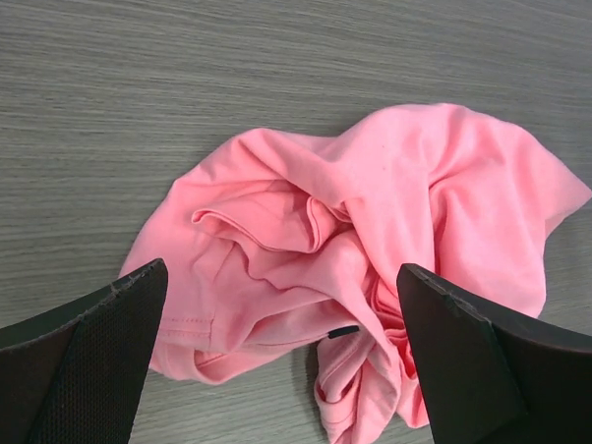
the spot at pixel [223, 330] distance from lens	19.1 centimeters.
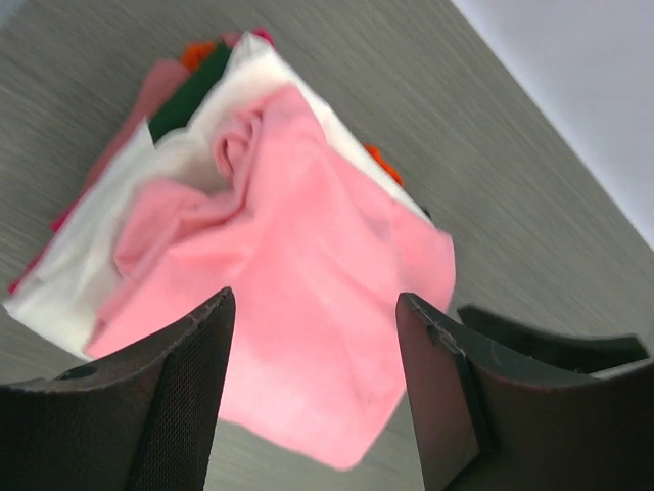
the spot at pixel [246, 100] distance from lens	24.9 centimeters.
